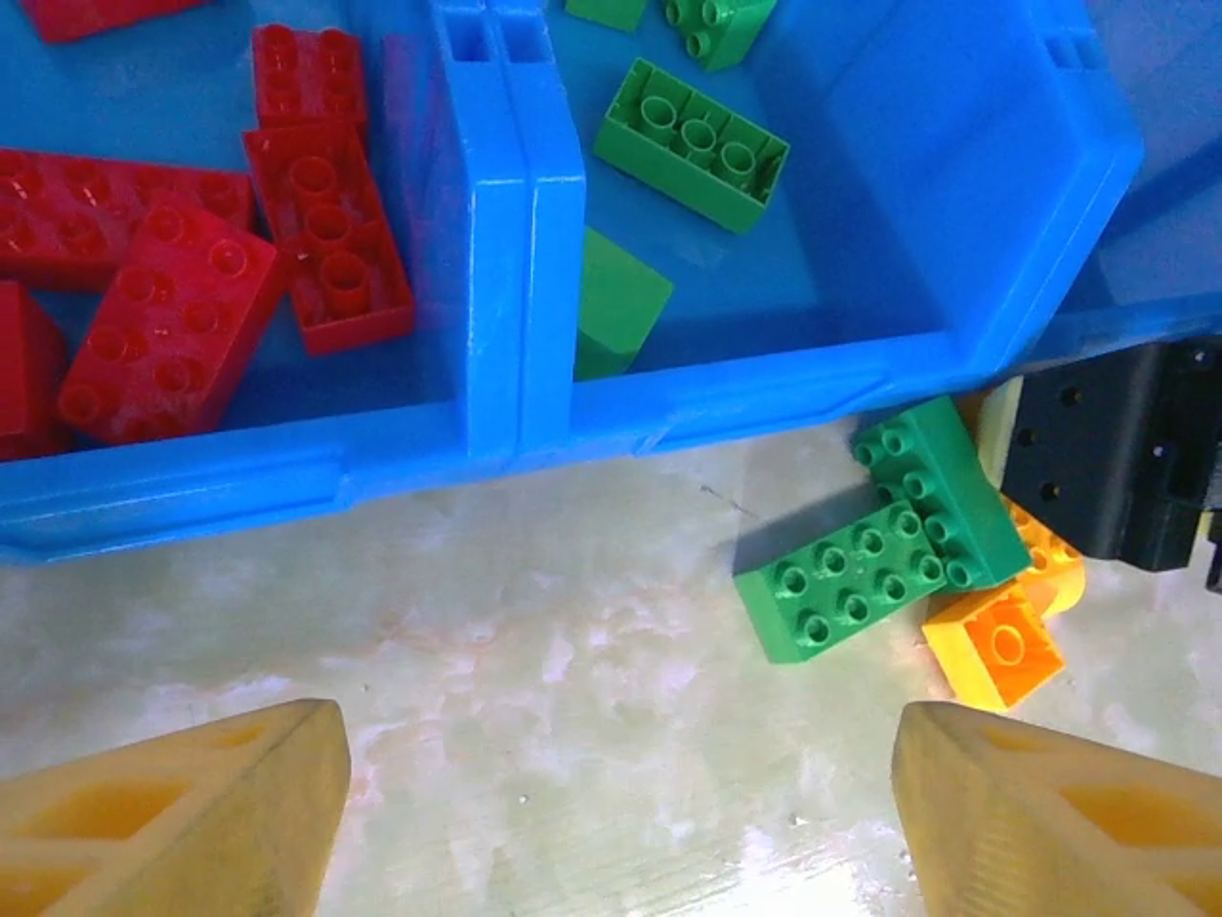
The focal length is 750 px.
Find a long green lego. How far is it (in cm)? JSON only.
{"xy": [669, 134], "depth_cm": 25.9}
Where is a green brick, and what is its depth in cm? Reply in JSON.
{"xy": [871, 568], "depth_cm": 24.3}
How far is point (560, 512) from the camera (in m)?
0.237
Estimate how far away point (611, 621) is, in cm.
23.3
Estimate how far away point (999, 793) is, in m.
0.072
